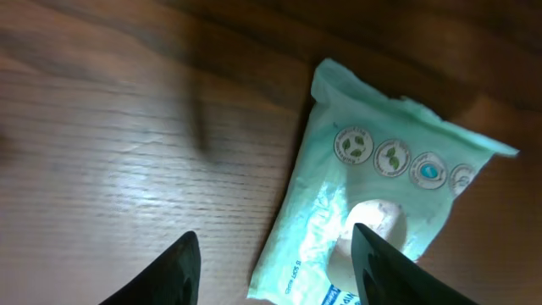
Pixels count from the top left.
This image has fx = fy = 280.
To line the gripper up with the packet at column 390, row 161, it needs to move 52 millimeters right.
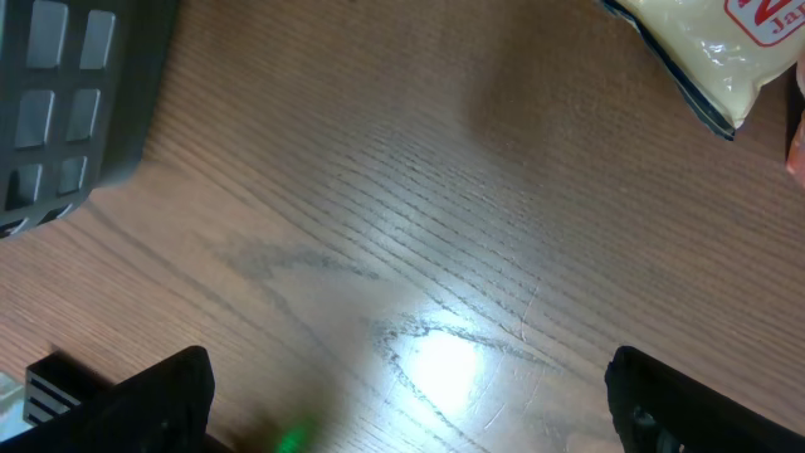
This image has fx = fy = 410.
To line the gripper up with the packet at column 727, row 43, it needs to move 105 millimeters right.
